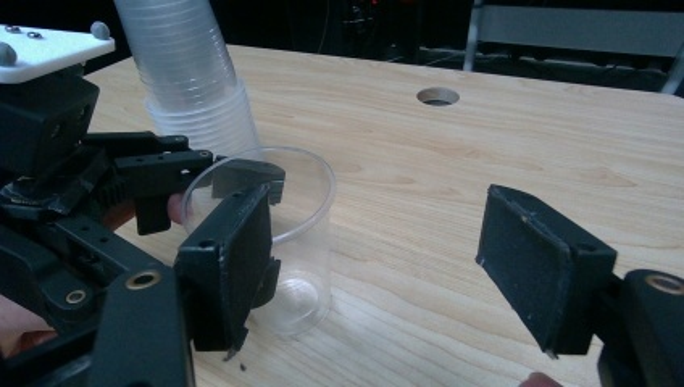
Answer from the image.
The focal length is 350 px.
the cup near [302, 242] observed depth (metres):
0.152
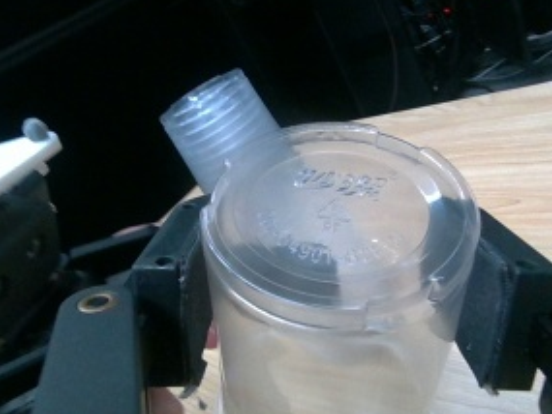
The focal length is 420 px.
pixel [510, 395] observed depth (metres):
0.203
